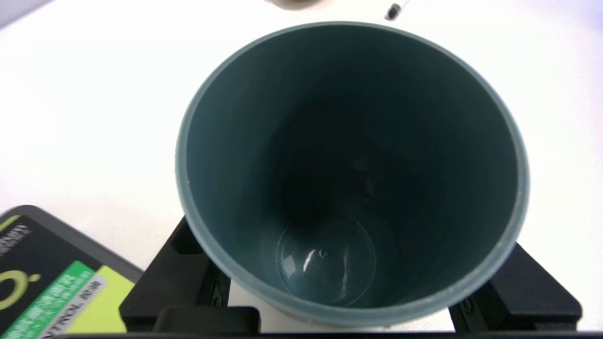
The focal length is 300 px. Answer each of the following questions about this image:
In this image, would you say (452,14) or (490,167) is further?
(452,14)

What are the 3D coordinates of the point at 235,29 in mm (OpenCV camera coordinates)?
(-63, -136, 289)

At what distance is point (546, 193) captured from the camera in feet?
0.582

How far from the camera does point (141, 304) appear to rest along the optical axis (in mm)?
75

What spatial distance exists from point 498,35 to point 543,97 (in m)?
0.075

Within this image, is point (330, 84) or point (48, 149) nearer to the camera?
point (330, 84)

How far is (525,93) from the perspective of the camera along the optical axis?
0.220 m

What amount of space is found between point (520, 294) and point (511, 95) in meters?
0.195

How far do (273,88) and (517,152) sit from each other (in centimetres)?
7.6

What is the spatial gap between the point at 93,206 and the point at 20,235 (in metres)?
0.053

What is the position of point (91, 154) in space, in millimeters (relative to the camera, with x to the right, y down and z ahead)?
(-150, -12, 215)

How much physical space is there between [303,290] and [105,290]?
90 mm

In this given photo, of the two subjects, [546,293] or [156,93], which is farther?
[156,93]

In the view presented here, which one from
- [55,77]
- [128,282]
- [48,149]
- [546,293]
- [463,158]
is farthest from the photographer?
[55,77]

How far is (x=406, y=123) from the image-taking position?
0.115 metres

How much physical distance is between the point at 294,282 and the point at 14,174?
21.0 cm

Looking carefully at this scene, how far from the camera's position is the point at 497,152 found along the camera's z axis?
8.1 cm

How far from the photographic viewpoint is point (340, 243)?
0.169 metres

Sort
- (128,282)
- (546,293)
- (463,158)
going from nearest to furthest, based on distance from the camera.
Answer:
1. (546,293)
2. (463,158)
3. (128,282)

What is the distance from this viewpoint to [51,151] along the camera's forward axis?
0.219 m

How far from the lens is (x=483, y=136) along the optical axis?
0.086 m

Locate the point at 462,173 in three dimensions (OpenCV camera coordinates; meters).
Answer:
(0.052, 0.001, 0.097)

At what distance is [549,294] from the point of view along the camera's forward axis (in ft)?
0.244
